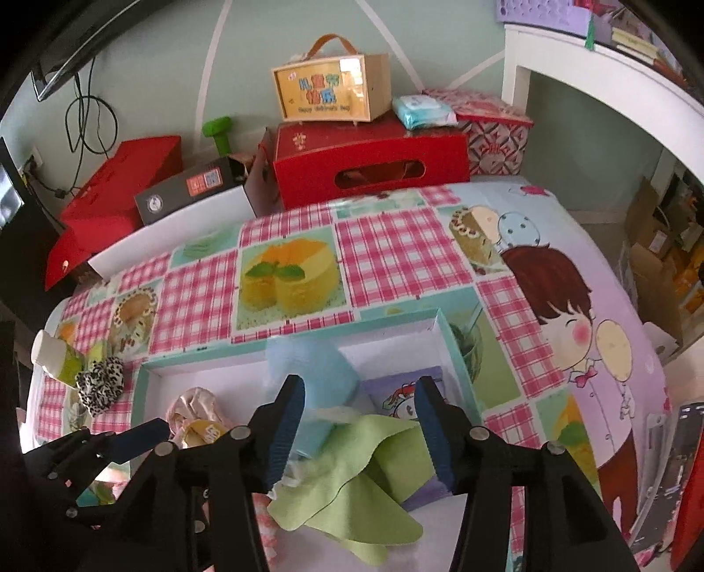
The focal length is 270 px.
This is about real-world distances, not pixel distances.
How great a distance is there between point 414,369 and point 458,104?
1.683 feet

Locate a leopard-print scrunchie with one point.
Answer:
[99, 383]

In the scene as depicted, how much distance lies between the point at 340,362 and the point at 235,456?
0.436 feet

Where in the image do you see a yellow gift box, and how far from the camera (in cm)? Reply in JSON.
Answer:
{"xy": [330, 90], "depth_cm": 35.9}

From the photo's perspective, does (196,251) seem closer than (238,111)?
Yes

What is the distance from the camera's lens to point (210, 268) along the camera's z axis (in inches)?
11.76

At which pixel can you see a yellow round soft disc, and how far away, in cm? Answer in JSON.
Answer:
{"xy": [205, 431], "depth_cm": 15.3}

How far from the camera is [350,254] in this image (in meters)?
0.282

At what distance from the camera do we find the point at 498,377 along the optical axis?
0.194m

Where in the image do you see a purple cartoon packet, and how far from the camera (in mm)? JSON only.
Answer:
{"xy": [405, 387], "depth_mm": 182}

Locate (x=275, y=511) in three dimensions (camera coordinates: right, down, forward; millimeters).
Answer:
(-58, 144, 147)

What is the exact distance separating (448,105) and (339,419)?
52.5 centimetres

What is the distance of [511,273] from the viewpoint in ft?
0.808

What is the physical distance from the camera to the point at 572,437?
0.493 feet

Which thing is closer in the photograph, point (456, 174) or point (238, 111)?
point (456, 174)

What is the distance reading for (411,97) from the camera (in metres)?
0.390

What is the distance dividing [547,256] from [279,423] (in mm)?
308

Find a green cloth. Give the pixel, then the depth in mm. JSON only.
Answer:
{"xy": [352, 475], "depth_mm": 140}

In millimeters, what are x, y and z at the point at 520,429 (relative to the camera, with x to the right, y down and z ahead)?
(127, 93, 167)

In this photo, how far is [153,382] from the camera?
0.695 feet

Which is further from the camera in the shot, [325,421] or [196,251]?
[196,251]

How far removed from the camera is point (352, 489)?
0.443ft

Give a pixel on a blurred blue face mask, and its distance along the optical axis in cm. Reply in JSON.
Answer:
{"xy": [308, 365], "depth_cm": 18.1}
